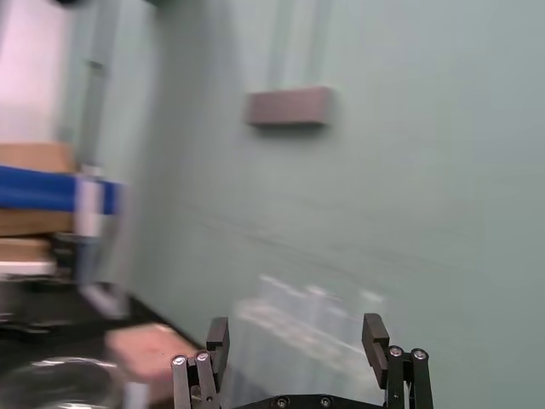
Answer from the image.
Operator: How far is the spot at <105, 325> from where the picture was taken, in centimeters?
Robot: It's about 62.5 cm away.
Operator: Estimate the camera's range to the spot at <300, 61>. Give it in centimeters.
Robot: Close to 86.9 cm.
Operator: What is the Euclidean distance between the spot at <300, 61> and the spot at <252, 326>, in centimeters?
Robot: That's roughly 72.9 cm.
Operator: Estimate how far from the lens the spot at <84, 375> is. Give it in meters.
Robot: Looks like 0.315 m.
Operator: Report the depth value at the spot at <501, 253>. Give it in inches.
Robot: Around 21.4 in.
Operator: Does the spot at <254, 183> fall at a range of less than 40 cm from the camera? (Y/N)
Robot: N
